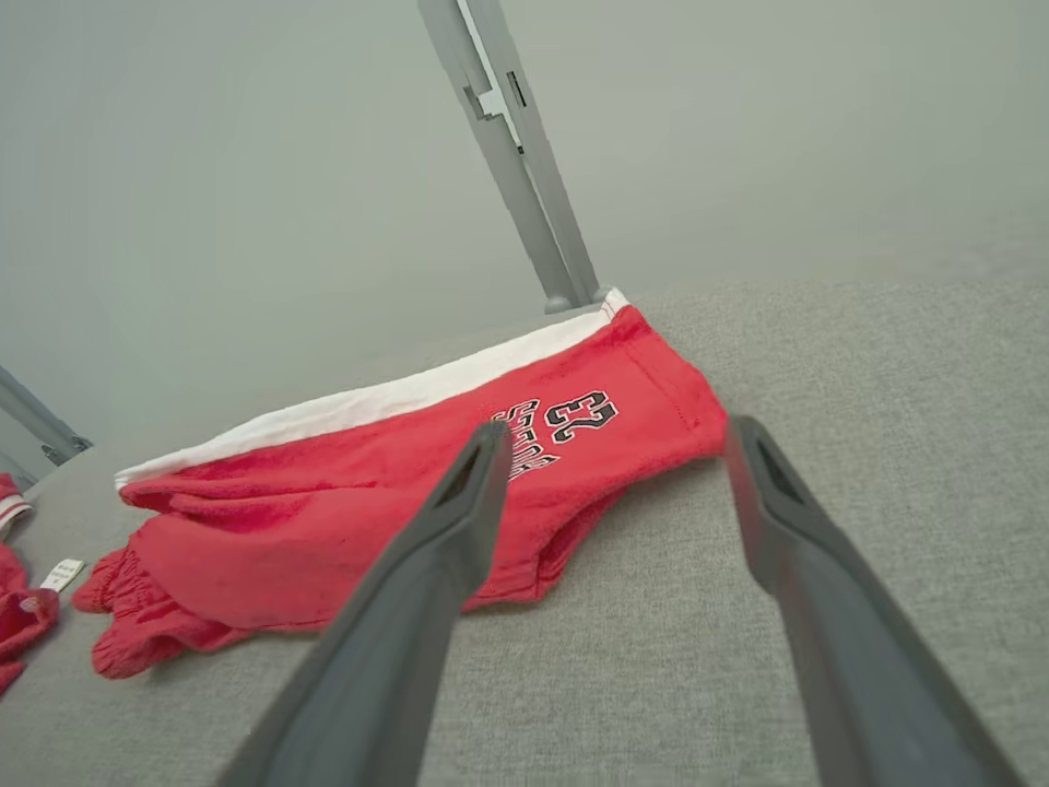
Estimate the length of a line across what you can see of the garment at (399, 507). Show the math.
True size: about 29.5 cm
Endpoints: (105, 611), (714, 396)
Size in pixels = sqrt((714 - 105)^2 + (611 - 396)^2) = 646 px
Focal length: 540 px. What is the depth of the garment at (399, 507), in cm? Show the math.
Distance from the camera = focal length * true size / size in pixels = 540 * 29.5 / 646 = 24.7 cm
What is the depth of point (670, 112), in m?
0.572
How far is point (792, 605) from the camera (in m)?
0.077
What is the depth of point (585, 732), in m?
0.164
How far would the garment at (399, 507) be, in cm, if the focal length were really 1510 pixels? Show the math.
Distance from the camera = focal length * true size / size in pixels = 1510 * 29.5 / 646 = 69.0 cm
